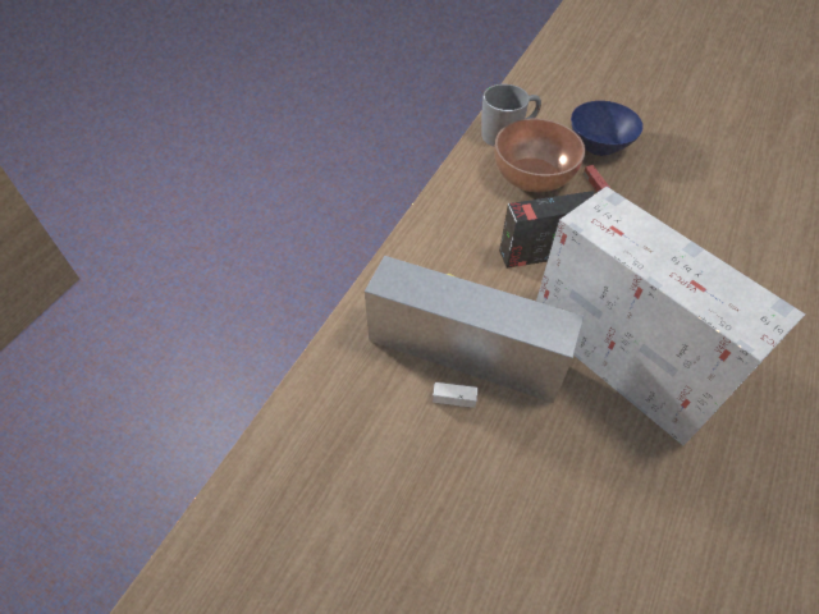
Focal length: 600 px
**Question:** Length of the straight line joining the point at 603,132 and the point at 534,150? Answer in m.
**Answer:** 0.143 m.

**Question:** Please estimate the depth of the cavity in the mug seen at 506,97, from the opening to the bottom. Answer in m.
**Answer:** 0.073 m.

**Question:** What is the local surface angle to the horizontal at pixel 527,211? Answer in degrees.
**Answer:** 0°.

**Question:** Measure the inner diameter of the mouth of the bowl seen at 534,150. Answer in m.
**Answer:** 0.137 m.

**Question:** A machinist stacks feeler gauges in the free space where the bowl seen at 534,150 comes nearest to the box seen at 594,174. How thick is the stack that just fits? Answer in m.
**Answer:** 0.023 m.

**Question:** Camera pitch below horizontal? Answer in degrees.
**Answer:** 54°.

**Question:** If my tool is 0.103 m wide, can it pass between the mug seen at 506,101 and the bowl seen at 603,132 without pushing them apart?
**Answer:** No.

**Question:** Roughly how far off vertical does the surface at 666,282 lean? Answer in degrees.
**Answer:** 90°.

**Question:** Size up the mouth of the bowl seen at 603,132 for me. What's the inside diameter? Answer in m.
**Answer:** 0.119 m.

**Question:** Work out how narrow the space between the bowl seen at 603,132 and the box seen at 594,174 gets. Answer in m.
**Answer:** 0.026 m.

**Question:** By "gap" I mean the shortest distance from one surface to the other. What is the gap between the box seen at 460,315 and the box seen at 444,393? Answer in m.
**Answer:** 0.024 m.

